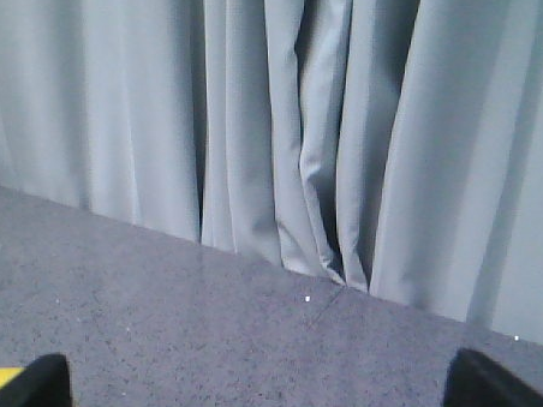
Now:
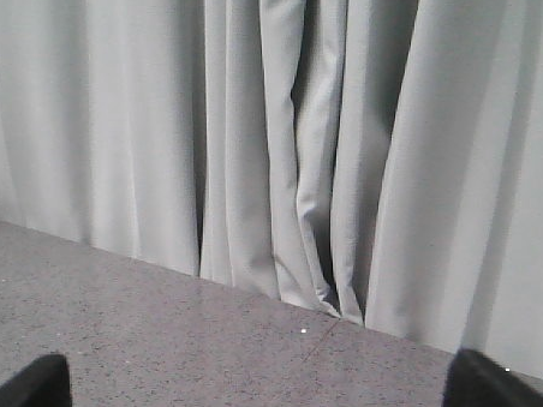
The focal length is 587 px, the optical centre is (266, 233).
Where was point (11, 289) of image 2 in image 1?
[8, 255]
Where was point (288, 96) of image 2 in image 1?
[292, 52]
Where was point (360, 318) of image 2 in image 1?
[365, 286]
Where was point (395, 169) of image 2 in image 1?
[405, 131]
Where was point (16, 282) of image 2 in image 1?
[13, 248]
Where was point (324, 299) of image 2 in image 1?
[328, 266]
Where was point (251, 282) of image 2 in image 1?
[254, 248]
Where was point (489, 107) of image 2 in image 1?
[505, 64]
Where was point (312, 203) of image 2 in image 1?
[317, 165]
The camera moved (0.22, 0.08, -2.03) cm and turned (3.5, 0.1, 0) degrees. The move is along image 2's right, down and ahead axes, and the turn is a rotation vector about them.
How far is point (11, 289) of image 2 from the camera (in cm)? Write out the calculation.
Same point in image 1: (8, 255)
Lens distortion: small
Without the rotation = (8, 255) rotated by (-3.5, -0.1, 0) degrees = (6, 291)
Parallax in x = 6 - 11 = -5 px, too small to triangulate
Estimated depth ~ 72.8 cm
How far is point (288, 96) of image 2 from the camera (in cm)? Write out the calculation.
Same point in image 1: (292, 52)
Lens distortion: small
Without the rotation = (292, 52) rotated by (-3.5, -0.1, 0) degrees = (291, 91)
Parallax in y = 91 - 96 = -5 px, too small to triangulate
Estimated depth ~ 61.5 cm
